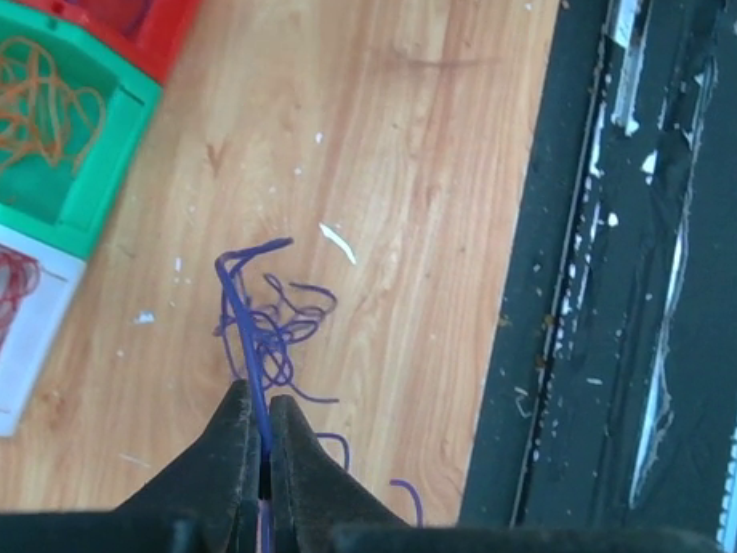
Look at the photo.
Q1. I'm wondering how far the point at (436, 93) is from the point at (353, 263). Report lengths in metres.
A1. 0.127 m

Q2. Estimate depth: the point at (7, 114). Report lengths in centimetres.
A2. 43.6 cm

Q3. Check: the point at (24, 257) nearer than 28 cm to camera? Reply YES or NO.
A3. NO

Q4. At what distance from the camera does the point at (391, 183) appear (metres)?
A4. 0.468 m

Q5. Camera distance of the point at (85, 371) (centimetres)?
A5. 43.6 cm

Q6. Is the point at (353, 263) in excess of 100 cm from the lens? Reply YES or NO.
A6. NO

